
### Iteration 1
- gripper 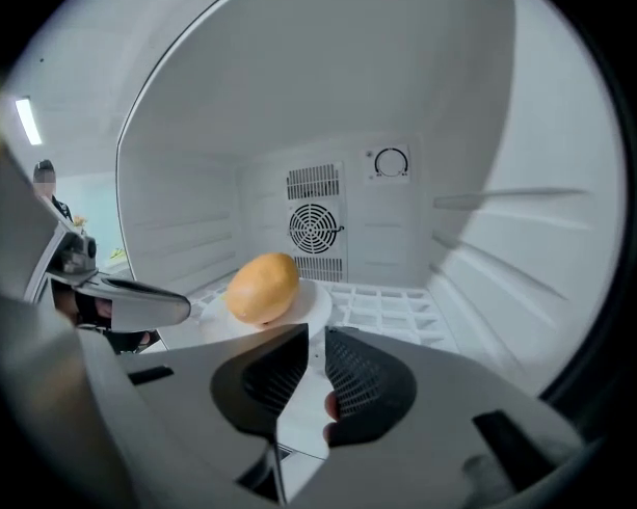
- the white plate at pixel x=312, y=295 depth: 0.197 m
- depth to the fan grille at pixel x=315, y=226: 0.237 m

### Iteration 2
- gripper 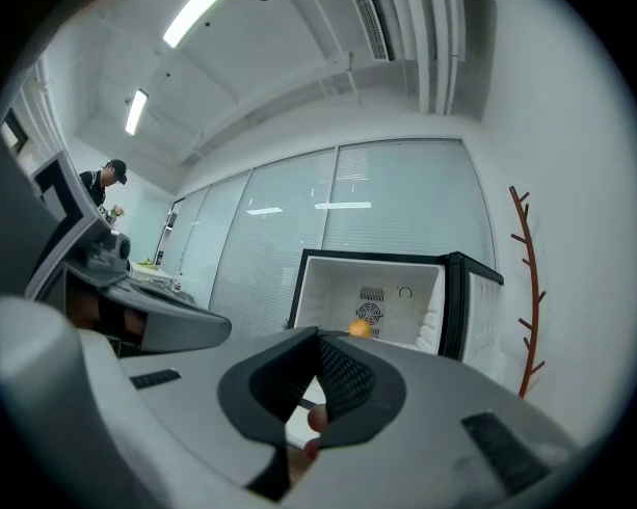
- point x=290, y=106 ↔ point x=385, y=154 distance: 1.884 m
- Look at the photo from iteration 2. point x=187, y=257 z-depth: 1.838 m
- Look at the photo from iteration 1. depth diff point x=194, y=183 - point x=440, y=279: 0.046 m
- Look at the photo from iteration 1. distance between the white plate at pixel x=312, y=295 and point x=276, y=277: 0.072 m
